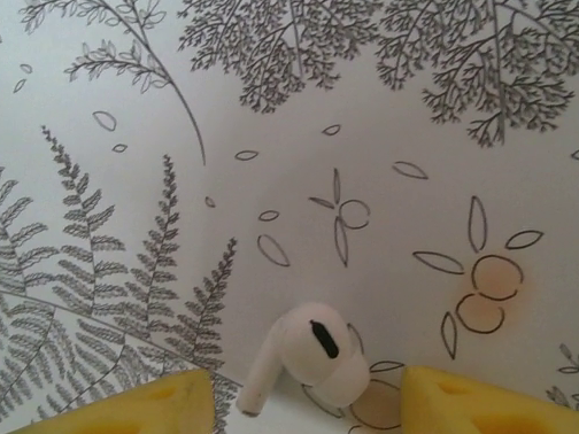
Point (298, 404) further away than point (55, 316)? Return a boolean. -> False
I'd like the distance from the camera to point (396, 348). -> Depth: 9.5 centimeters.
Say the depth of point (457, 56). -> It's 9.1 centimeters away.
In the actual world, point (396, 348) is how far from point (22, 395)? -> Estimated: 11.3 centimeters.
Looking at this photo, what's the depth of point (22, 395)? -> Estimated at 13.4 centimeters.
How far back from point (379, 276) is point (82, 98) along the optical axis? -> Point (82, 98) is farther by 2.9 centimeters.
